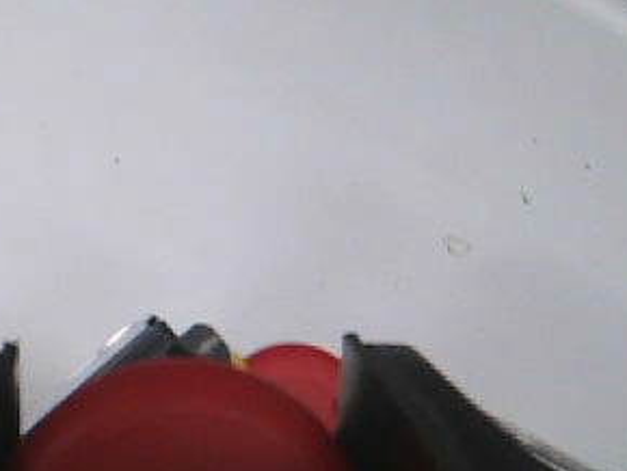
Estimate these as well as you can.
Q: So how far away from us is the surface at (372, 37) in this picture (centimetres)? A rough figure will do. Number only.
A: 36
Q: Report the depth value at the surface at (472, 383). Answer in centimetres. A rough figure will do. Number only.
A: 35
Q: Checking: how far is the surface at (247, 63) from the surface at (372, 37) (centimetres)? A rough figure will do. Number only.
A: 5
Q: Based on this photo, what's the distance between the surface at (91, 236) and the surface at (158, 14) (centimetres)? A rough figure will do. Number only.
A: 8
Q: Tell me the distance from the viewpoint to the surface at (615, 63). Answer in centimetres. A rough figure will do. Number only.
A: 38
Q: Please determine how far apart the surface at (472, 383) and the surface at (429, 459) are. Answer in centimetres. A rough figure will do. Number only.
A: 25
